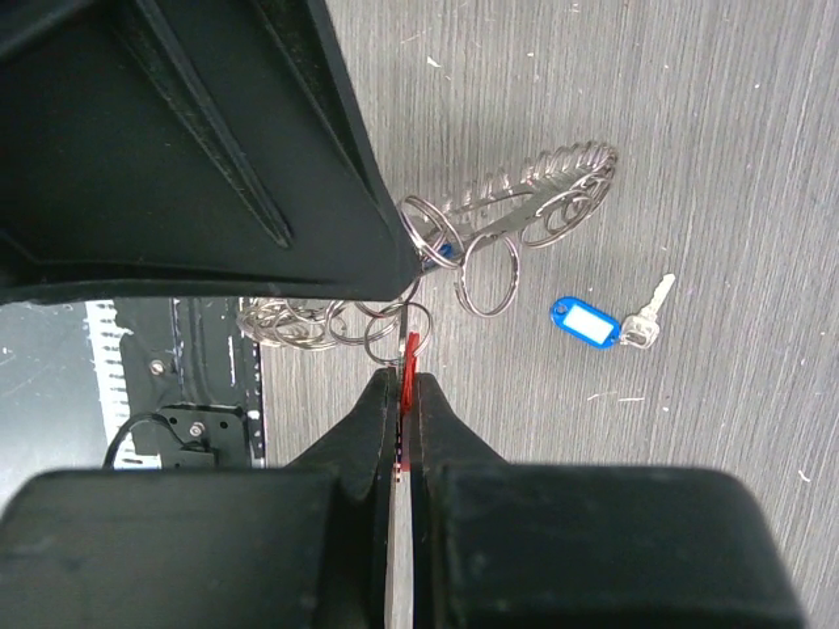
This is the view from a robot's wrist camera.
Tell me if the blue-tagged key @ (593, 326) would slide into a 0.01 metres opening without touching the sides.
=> no
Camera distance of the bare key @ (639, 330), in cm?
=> The depth is 34.3 centimetres.
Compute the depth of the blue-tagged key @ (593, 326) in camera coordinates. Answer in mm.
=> Approximately 343 millimetres.
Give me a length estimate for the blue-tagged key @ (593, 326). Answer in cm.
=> Best guess, 4.9 centimetres.
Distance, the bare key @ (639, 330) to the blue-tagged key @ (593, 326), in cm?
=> 3.1 centimetres
